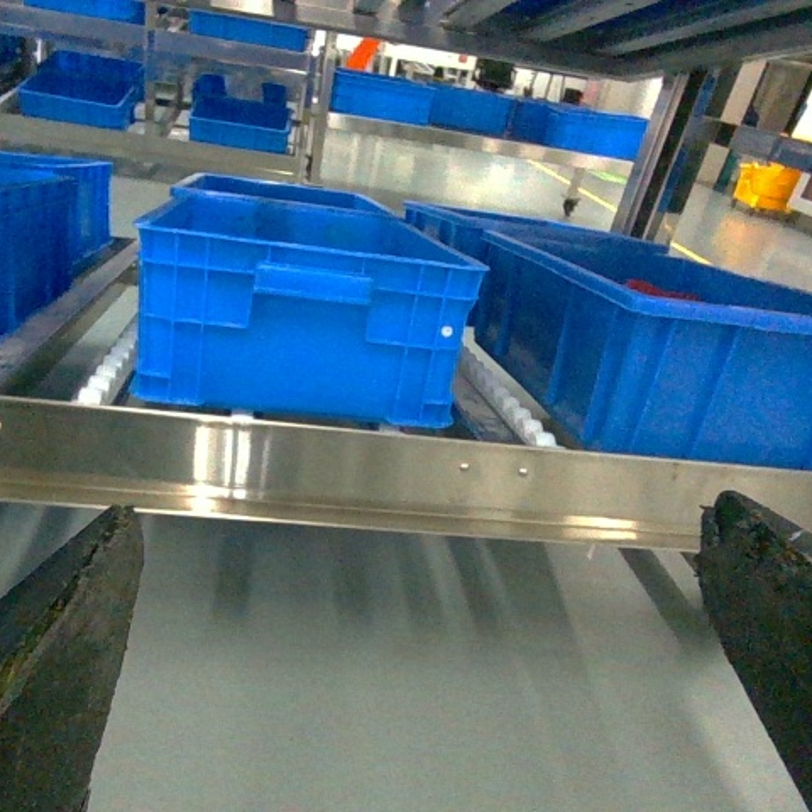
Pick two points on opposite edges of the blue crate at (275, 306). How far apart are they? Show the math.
True size ≈ 29.6 cm
Edge pixels: (141, 293), (462, 324)
Apparent size = √((462 − 141)² + (324 − 293)²) = 322 px
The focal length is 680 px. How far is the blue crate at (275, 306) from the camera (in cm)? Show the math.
Distance from the camera = focal length × true size ÷ apparent size = 680 × 29.6 ÷ 322 = 62.5 cm
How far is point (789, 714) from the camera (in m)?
0.08
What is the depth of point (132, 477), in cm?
59.9
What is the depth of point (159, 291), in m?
0.60
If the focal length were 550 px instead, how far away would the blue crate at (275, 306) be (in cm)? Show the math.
Distance from the camera = focal length × true size ÷ apparent size = 550 × 29.6 ÷ 322 = 50.6 cm
